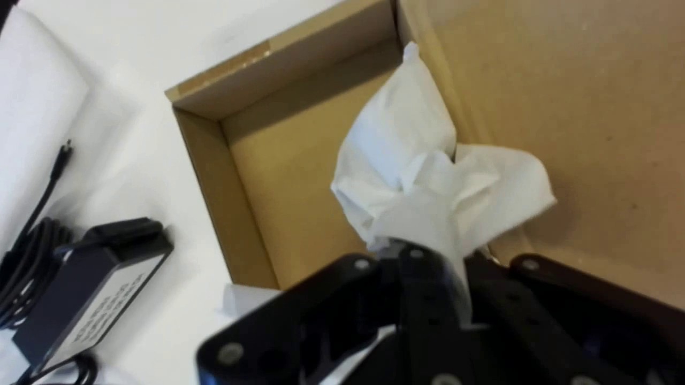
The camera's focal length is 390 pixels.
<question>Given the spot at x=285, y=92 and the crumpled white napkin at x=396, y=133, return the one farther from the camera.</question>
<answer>spot at x=285, y=92</answer>
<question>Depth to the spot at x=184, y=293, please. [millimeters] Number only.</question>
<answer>259</answer>
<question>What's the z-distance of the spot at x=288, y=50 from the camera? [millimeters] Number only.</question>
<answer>187</answer>
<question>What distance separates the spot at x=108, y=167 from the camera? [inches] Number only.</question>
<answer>10.9</answer>
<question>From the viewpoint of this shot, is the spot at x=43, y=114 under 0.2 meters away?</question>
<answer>No</answer>
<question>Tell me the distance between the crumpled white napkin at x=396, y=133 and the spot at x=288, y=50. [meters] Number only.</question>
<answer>0.074</answer>
